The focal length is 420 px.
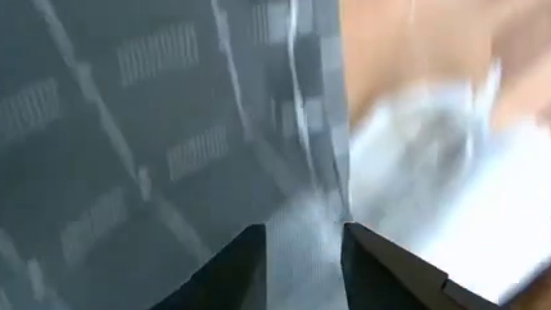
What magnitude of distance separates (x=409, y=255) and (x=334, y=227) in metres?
0.100

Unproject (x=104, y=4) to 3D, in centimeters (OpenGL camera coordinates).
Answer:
(-4.3, 3.8, -10.3)

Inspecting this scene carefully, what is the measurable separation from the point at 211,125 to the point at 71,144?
43 millimetres

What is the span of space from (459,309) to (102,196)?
9.3cm

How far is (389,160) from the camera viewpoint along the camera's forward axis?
0.202 meters

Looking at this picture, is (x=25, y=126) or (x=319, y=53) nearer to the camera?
(x=25, y=126)

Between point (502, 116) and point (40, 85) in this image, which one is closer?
point (40, 85)

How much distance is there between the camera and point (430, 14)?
0.652 feet

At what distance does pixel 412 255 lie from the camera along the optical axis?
0.274 feet

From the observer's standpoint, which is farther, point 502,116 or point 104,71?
point 502,116

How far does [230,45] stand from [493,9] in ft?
0.578

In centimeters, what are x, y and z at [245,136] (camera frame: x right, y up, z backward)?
(-1.0, 0.6, -14.3)

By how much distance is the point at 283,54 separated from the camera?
0.477 ft

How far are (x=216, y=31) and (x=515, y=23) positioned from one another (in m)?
0.213

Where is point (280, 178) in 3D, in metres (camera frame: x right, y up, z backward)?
(0.002, -0.009, -0.158)

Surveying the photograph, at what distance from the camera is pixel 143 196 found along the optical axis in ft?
0.402

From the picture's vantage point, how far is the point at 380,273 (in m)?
0.077

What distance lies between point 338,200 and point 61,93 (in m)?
0.119

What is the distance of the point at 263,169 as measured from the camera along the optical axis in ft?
0.497

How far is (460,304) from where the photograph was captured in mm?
63

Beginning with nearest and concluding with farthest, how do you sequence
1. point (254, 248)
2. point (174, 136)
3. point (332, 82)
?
point (254, 248) → point (174, 136) → point (332, 82)

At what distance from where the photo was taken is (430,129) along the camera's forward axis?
0.219m

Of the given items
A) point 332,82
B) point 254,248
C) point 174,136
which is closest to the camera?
point 254,248
